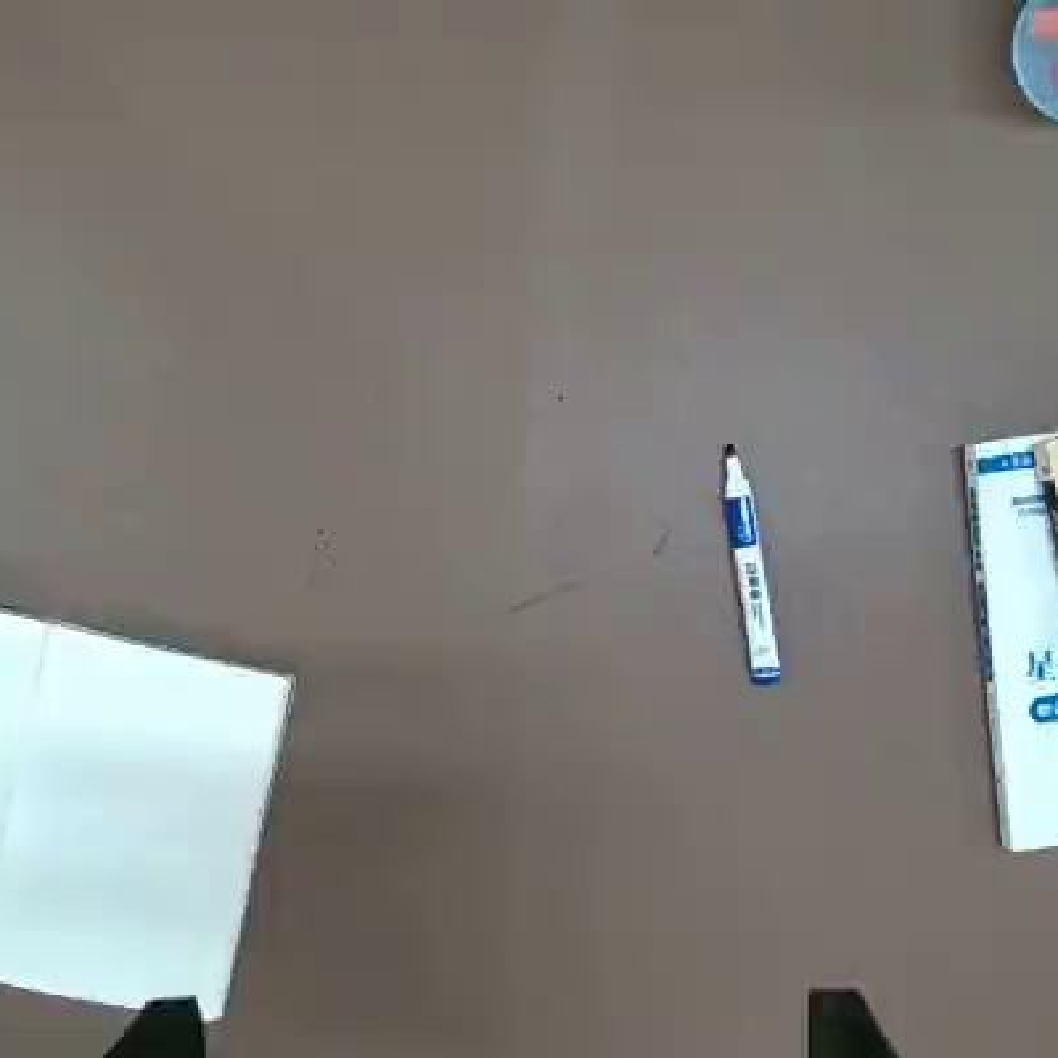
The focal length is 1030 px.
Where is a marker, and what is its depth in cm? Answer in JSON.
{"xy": [736, 490], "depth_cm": 57.6}
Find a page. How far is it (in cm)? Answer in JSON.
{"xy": [141, 786], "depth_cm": 57.9}
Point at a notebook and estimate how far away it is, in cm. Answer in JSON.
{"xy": [19, 800], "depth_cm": 57.6}
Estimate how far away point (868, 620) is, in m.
0.594
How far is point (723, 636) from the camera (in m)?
0.592
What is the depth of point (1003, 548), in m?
0.583
